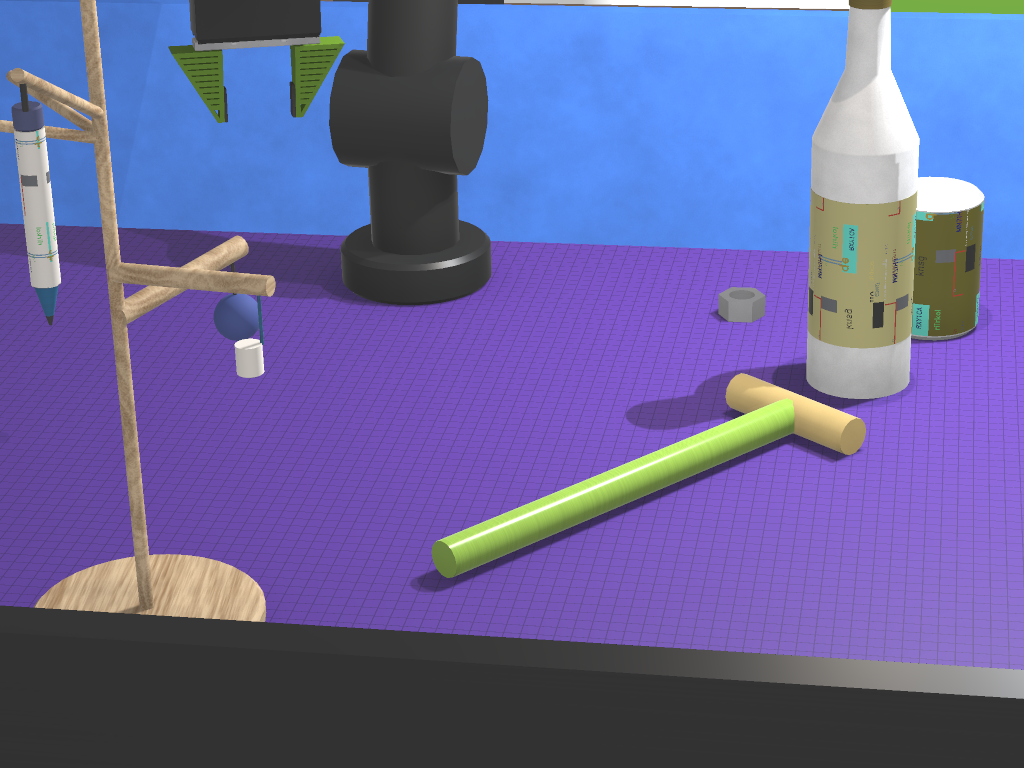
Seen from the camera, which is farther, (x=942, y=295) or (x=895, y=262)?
(x=942, y=295)

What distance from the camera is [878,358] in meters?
1.767

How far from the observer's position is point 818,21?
2190mm

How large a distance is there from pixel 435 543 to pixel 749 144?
2.699 ft

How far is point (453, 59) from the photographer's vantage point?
193.9 centimetres

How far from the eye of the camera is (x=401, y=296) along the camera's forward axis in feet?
6.449

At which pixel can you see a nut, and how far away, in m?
(741, 304), 1.914 m

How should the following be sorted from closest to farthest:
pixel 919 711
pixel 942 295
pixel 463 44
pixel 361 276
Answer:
pixel 919 711 < pixel 942 295 < pixel 361 276 < pixel 463 44

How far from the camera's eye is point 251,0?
1632 mm

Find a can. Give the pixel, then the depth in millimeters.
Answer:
(947, 258), 1845 millimeters

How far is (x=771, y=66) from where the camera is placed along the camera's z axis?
7.263 ft

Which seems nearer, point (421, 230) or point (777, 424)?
point (777, 424)

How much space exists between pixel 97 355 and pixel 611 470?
480 millimetres

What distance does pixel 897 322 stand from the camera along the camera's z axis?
1.762 m

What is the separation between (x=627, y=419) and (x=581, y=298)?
24.1 cm

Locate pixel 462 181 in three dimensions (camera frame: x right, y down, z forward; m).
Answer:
(-0.047, -0.192, 2.310)

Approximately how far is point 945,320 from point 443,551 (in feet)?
1.717

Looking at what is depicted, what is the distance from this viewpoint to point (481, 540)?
1540mm

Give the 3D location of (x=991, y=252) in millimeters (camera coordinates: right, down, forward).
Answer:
(442, -121, 2248)
